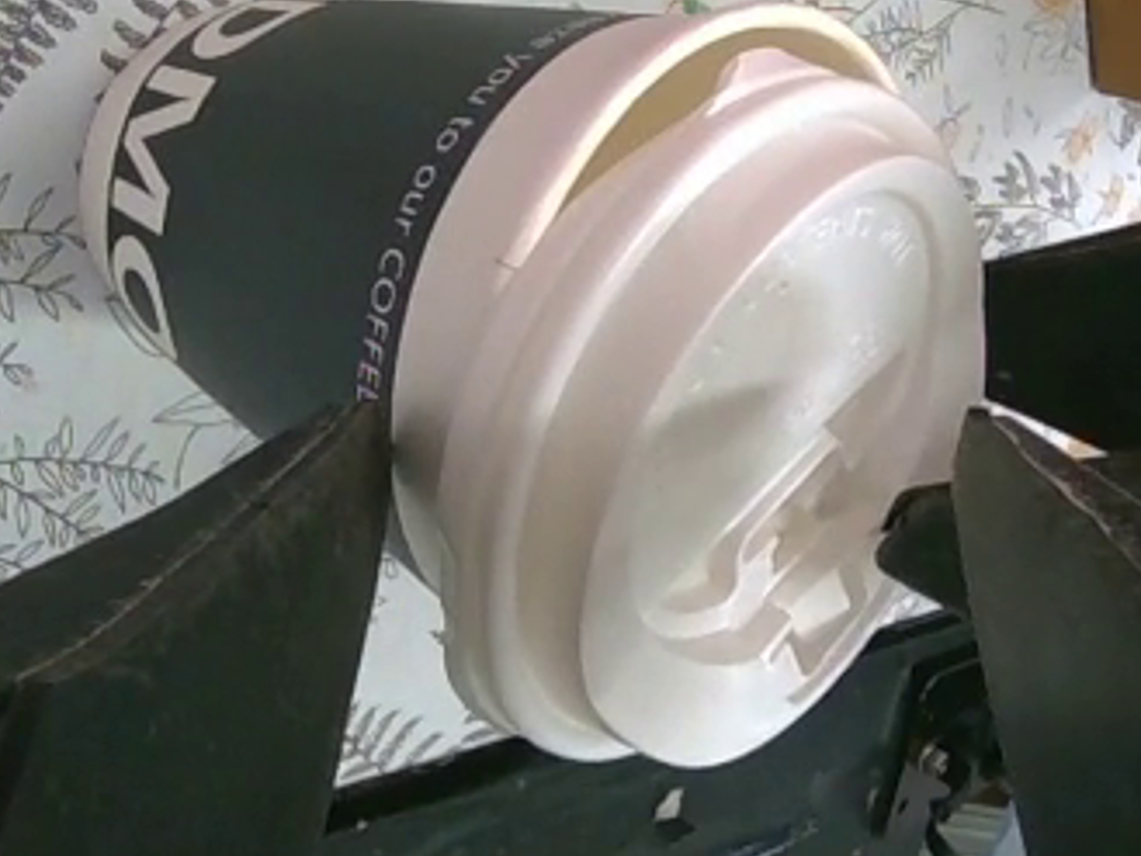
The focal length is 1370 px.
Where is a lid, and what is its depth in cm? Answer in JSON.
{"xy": [730, 351], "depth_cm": 14.3}
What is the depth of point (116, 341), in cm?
22.5
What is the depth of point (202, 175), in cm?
18.1
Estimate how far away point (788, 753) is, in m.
0.446
